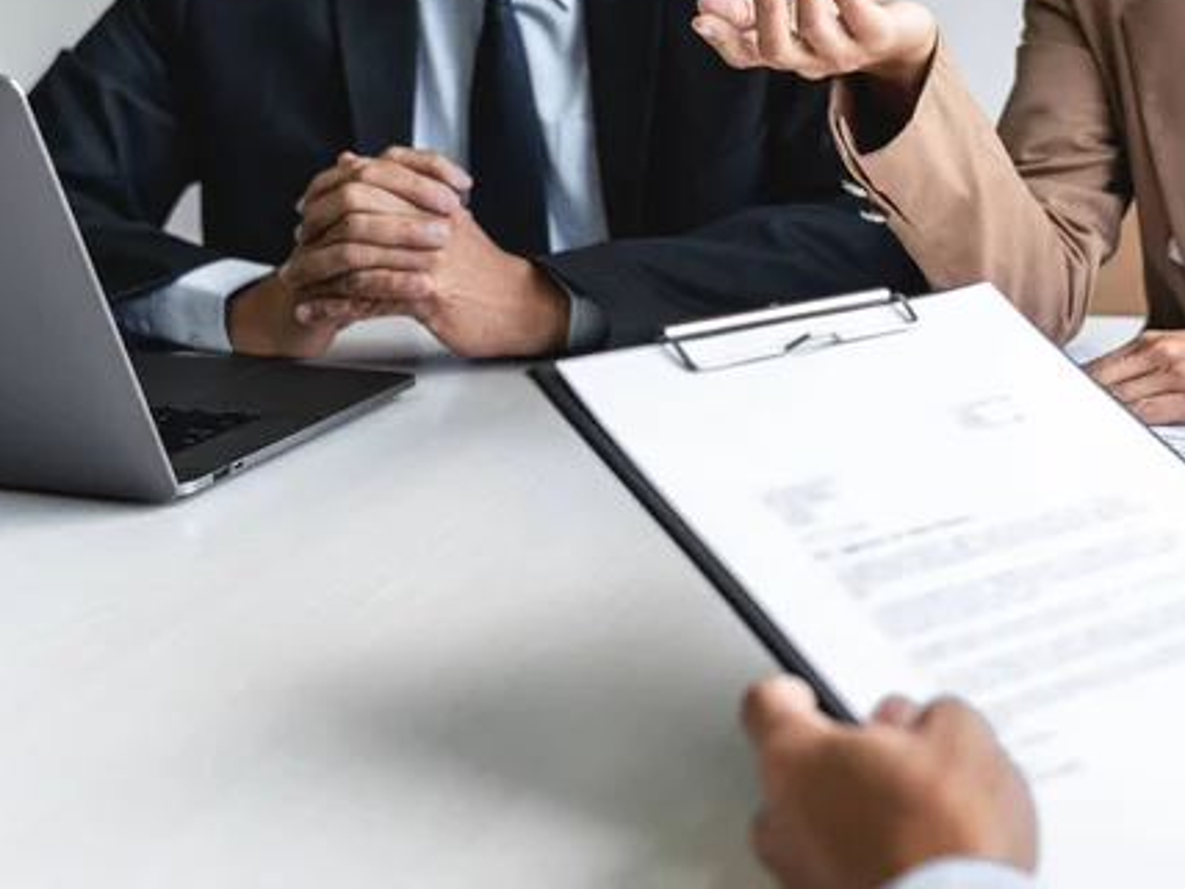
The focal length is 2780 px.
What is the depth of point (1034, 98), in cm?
203.4
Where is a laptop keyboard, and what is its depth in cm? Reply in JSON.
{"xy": [195, 427], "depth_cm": 170.5}
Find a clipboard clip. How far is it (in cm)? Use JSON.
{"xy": [790, 330], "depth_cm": 139.8}
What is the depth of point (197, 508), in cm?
159.6
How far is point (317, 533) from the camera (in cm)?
155.7
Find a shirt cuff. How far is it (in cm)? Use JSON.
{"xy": [192, 306], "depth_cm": 195.5}
